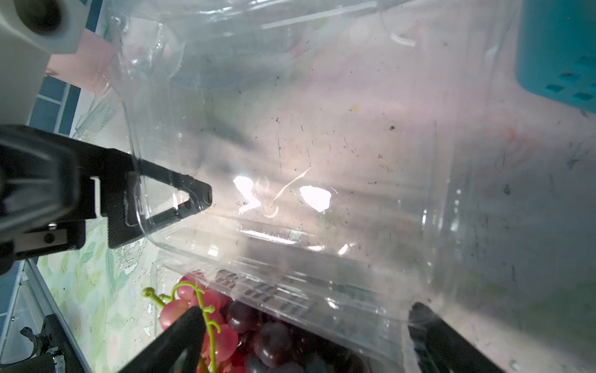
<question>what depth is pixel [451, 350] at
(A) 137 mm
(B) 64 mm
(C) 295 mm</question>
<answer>B</answer>
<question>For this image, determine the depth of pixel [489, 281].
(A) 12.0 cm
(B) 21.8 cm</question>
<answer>A</answer>
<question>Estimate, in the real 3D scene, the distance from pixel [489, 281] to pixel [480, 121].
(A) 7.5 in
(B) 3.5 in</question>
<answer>B</answer>
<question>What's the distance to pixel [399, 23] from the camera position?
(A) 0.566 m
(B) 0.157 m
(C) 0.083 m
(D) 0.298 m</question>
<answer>B</answer>
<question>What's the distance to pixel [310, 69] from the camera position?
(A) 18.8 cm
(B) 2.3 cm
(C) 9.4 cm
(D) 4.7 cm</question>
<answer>A</answer>
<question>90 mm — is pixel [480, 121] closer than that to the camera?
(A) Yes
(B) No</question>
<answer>B</answer>
